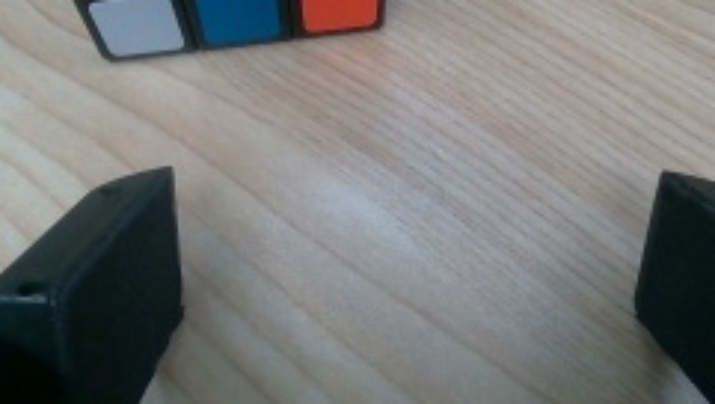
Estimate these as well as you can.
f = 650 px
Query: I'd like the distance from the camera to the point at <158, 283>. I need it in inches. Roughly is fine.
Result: roughly 3 in
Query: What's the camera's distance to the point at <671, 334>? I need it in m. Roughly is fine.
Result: roughly 0.09 m
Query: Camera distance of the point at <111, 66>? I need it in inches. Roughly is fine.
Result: roughly 5 in
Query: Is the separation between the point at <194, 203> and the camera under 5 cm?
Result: nope
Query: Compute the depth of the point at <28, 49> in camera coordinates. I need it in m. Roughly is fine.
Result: roughly 0.13 m
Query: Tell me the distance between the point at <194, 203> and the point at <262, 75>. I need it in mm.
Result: roughly 29 mm
